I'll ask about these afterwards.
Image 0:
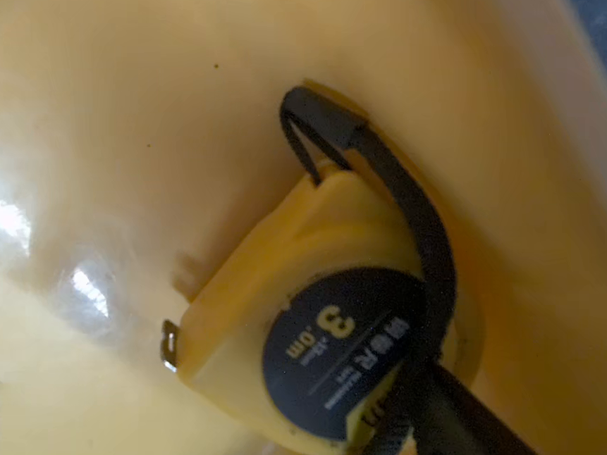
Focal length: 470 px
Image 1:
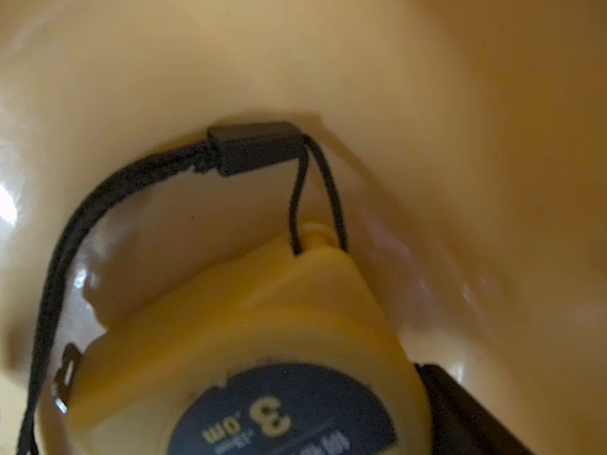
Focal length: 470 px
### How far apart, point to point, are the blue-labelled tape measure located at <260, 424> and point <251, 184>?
roughly 39 millimeters

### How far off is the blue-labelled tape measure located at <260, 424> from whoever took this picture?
roughly 87 millimeters

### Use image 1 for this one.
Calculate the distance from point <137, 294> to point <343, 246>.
roughly 44 millimeters

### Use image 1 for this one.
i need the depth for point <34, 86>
roughly 75 millimeters

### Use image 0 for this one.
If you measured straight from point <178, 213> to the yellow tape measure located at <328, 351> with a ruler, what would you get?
roughly 44 millimeters

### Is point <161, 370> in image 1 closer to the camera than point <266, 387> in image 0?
yes

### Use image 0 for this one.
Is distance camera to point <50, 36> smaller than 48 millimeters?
no

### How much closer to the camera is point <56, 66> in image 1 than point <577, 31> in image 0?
50 millimeters

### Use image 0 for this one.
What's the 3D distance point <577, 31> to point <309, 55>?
roughly 66 millimeters

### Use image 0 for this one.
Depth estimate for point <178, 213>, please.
roughly 113 millimeters

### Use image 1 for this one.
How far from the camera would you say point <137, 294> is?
roughly 98 millimeters

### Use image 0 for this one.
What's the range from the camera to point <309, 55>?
roughly 104 millimeters

